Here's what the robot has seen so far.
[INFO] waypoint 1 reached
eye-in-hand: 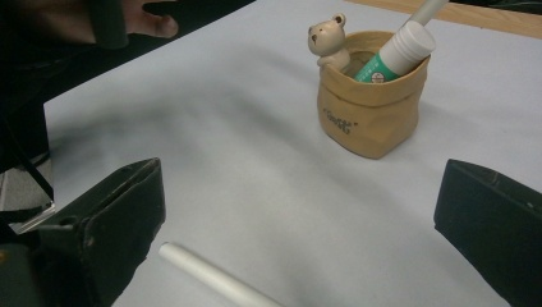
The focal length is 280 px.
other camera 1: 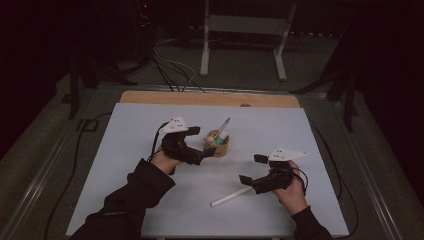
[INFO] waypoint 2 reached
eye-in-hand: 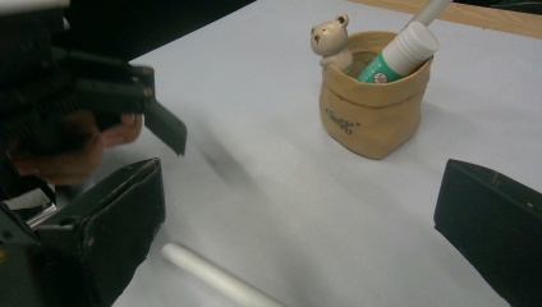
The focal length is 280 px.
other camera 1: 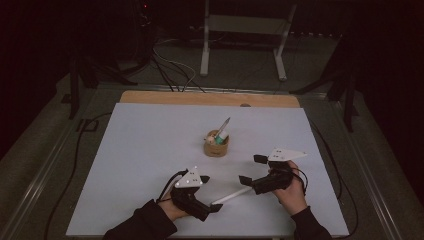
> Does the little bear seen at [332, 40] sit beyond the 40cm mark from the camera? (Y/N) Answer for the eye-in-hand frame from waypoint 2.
N
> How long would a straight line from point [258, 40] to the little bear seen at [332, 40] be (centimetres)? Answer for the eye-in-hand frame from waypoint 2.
26.9cm or so.
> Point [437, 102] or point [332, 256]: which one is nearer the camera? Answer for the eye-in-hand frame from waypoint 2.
Point [332, 256] sits closer.
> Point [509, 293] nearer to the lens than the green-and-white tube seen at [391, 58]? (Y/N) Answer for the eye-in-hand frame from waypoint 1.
Y
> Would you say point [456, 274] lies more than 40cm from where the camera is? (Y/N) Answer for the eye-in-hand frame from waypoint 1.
N
